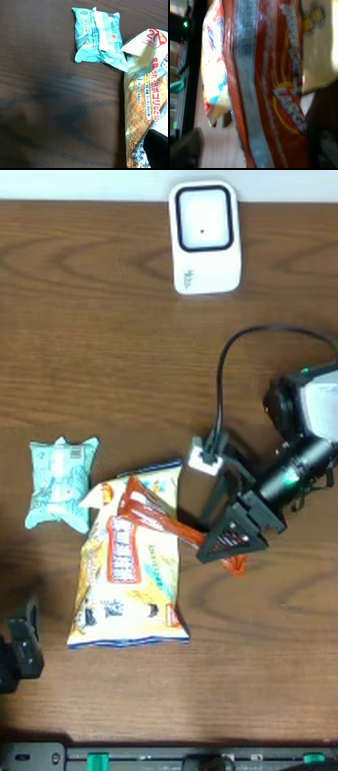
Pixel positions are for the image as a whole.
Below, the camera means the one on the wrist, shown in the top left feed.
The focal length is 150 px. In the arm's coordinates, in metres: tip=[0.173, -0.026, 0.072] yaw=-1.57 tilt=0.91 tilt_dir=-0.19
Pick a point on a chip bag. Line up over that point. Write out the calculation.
Chip bag: pixel (158, 93)
Where the gripper would land: (51, 144)
Offset right in the picture ~ 0.112 m
Offset up in the picture ~ 0.054 m
Picture right, in the arm's axes = (cos(yaw), sin(yaw)) = (cos(-1.57), sin(-1.57)) = (0.001, -1.000)
Picture up, in the arm's axes = (-sin(yaw), cos(yaw)) = (1.000, 0.001)
Move = offset right * picture right + offset up * picture up = 0.112 * (0.001, -1.000) + 0.054 * (1.000, 0.001) = (0.054, -0.112) m
Target = tip + move = (0.173, -0.026) + (0.054, -0.112) = (0.227, -0.138) m
Length of the move = sqrt(0.054**2 + (-0.112)**2) = 0.124 m
Lined up before moving (within 0.02 m)? 0.124 >= 0.02, so no
